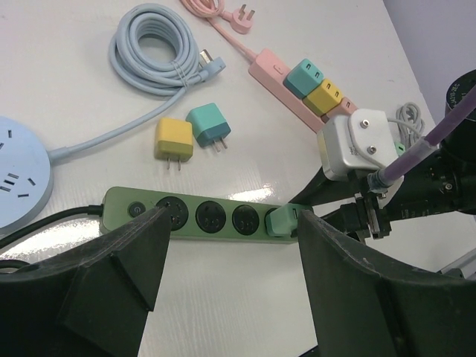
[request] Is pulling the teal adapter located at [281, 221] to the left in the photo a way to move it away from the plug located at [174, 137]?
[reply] No.
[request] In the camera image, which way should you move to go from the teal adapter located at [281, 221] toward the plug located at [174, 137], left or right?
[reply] Left.
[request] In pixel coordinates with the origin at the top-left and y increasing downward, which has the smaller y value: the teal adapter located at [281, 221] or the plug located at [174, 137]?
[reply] The plug.
